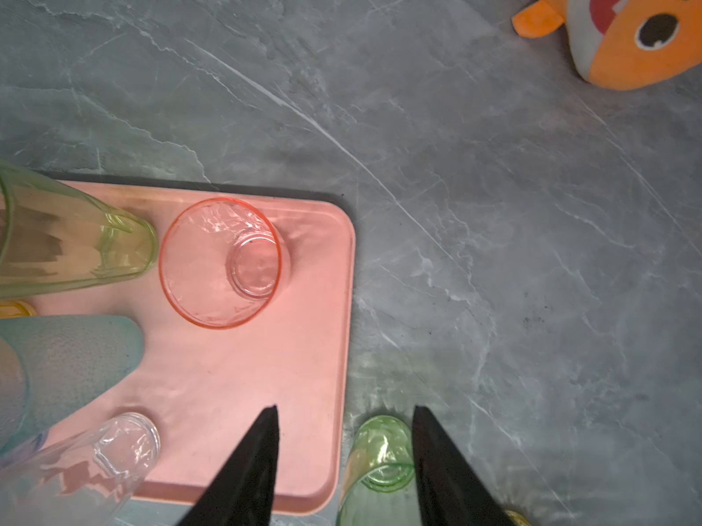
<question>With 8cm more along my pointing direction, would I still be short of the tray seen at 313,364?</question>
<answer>Yep.</answer>
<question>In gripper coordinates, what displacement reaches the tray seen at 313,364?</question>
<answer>Move the gripper 2.4cm left, 12.6cm down and 14.8cm forward.</answer>
